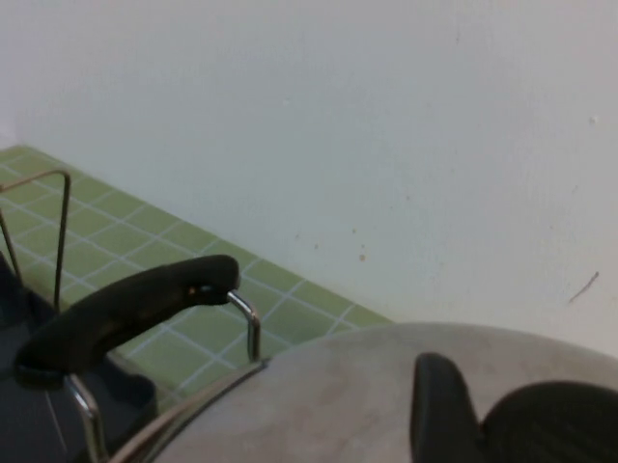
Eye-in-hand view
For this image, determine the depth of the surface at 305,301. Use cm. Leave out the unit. 43.7
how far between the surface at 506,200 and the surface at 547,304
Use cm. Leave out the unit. 7.9
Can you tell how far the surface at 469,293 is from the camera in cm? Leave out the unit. 42.5
